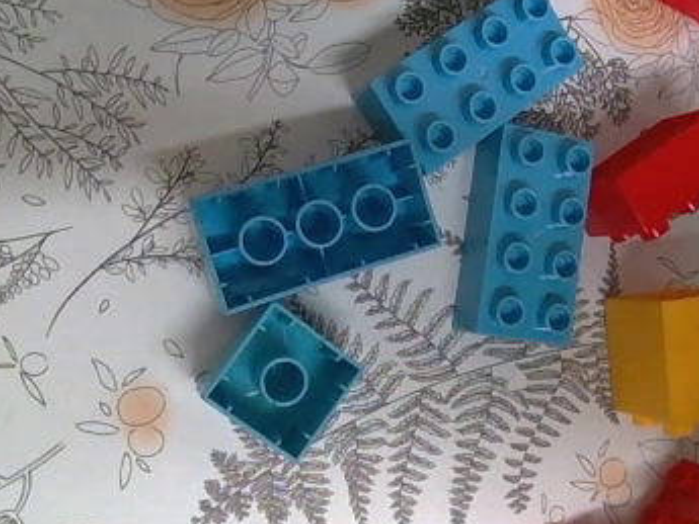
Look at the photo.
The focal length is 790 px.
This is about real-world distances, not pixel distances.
The straight-line distance between pixel column 161, row 450 and pixel column 402, row 502 is 75 millimetres.
Relative to the camera, pixel column 562, row 231 sits at a depth of 237 millimetres.
The distance between the lens and pixel column 667, row 361 is 233 millimetres.
